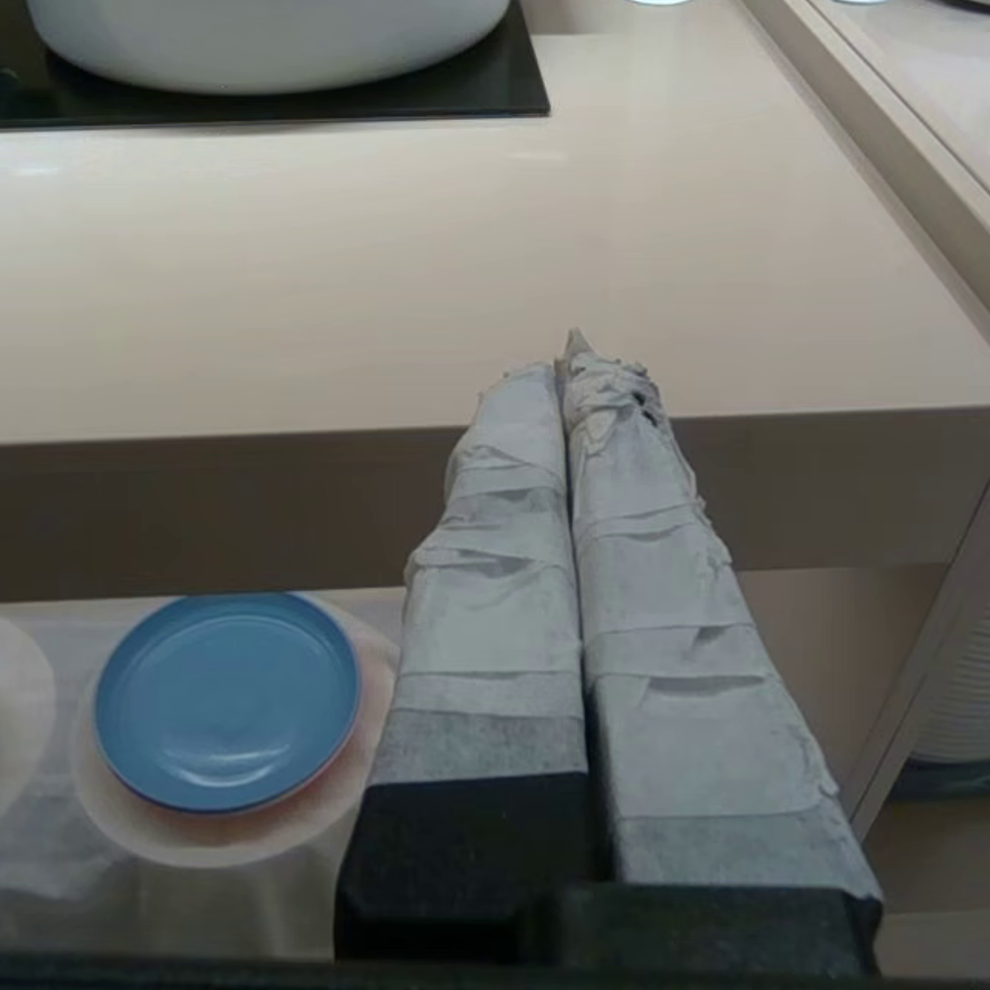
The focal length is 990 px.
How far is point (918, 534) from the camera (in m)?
0.423
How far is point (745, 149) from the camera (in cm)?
52.8
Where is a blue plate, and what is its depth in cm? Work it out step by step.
Location: (226, 700)
Endpoints: (94, 710), (357, 698)
Size in pixels = √((357 − 94)² + (710 − 698)²) = 263 px
Real size ≈ 19.1 cm
Depth = focal length × real size ÷ size in pixels = 990 × 19.1 ÷ 263 = 71.9 cm
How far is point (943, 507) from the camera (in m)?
0.410
